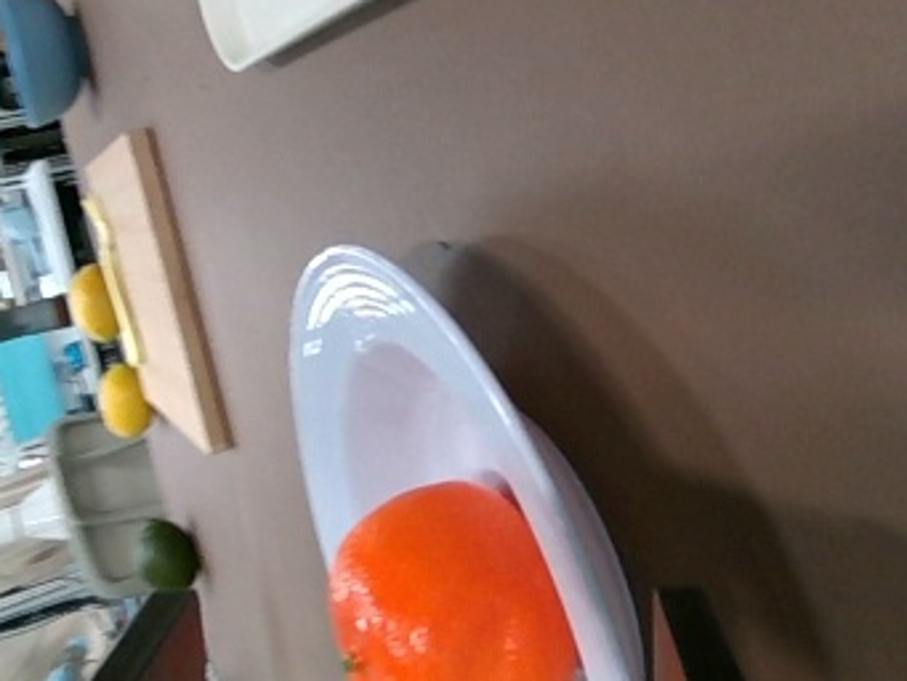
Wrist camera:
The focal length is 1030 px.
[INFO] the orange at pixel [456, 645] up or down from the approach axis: Down.
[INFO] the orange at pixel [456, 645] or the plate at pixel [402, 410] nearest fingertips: The orange.
